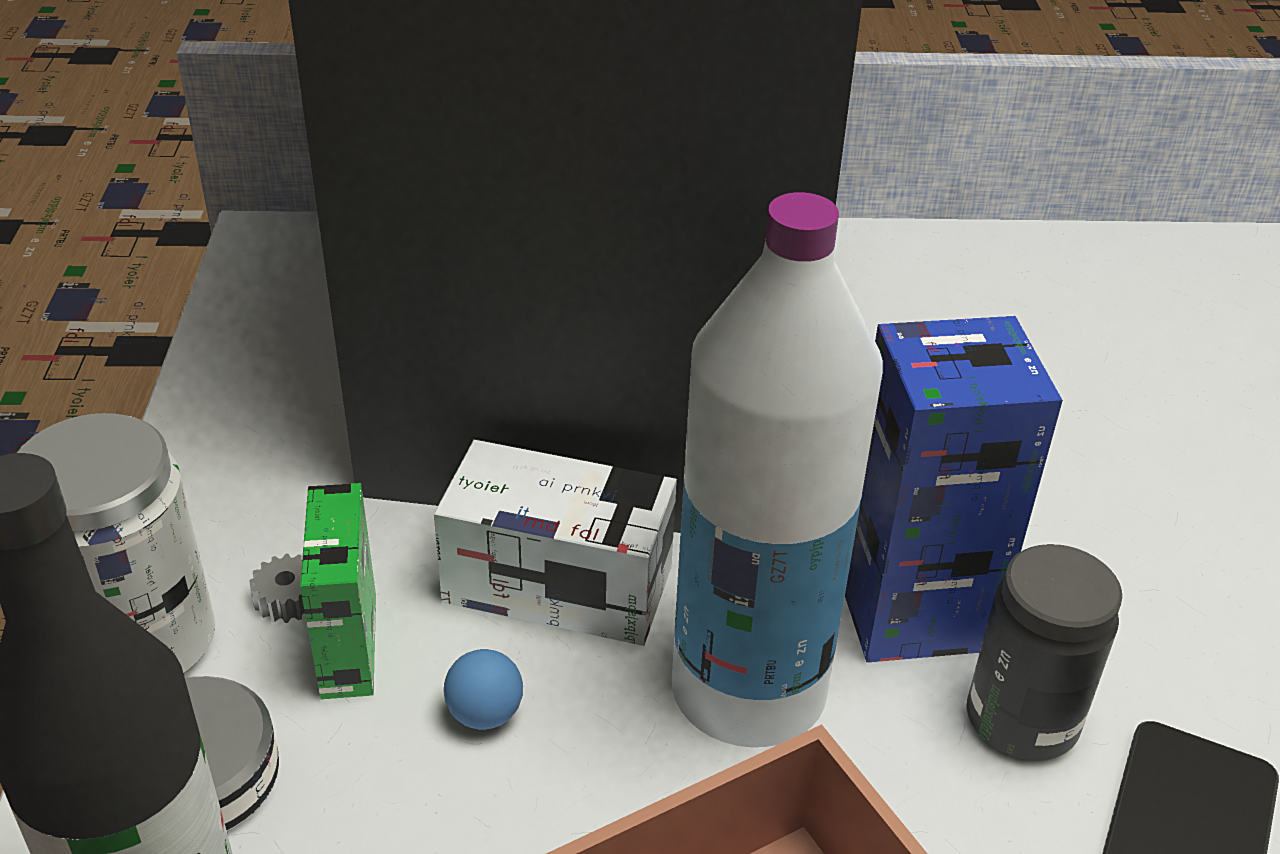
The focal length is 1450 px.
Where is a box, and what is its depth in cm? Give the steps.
Location: (556, 541)
Edges: (536, 622), (569, 458)
Span in pixels = sqrt((569 - 536)^2 + (622 - 458)^2) = 167 px
Actual span ≈ 9.7 cm
Distance from the camera = focal length * actual span / span in pixels = 1450 * 9.7 / 167 = 84.2 cm
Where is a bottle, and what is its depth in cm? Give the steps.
Location: (772, 485)
Edges: (685, 454), (862, 484)
Span in pixels = sqrt((862 - 685)^2 + (484 - 454)^2) = 180 px
Actual span ≈ 8.4 cm
Distance from the camera = focal length * actual span / span in pixels = 1450 * 8.4 / 180 = 67.7 cm
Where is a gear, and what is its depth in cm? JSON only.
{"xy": [278, 588], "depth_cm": 84.5}
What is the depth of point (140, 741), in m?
0.55
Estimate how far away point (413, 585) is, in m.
0.87
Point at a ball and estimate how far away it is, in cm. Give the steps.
Location: (483, 689)
Edges: (483, 649), (483, 728)
Span in pixels = 728 - 649 = 79 px
Actual span ≈ 4.1 cm
Distance from the camera = focal length * actual span / span in pixels = 1450 * 4.1 / 79 = 75.3 cm
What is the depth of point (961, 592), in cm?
80.5
